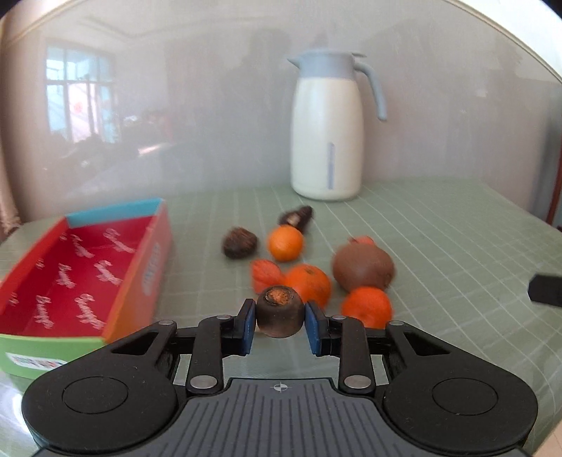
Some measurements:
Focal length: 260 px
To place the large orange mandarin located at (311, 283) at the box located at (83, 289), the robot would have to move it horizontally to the left in the image.
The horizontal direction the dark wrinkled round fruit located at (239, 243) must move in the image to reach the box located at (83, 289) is left.
